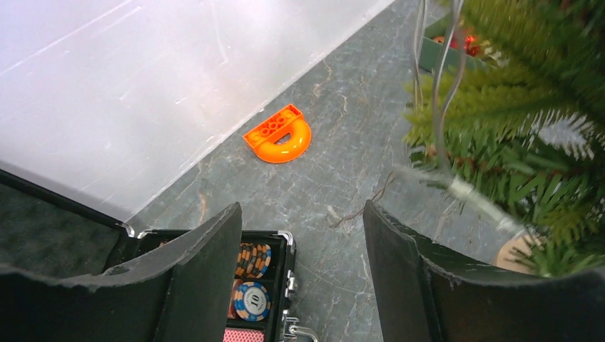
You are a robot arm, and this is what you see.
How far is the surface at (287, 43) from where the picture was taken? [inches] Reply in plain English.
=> The z-distance from the camera to the surface at (287, 43) is 20.9in.
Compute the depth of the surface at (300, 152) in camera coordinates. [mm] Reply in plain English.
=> The camera sees the surface at (300, 152) at a depth of 465mm.
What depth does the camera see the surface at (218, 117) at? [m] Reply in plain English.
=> The depth of the surface at (218, 117) is 0.498m.
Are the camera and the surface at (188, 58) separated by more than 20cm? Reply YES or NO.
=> YES
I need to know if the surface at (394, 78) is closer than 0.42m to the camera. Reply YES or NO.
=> NO
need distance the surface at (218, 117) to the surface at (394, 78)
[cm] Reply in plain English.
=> The estimated distance from the surface at (394, 78) to the surface at (218, 117) is 30.1cm.
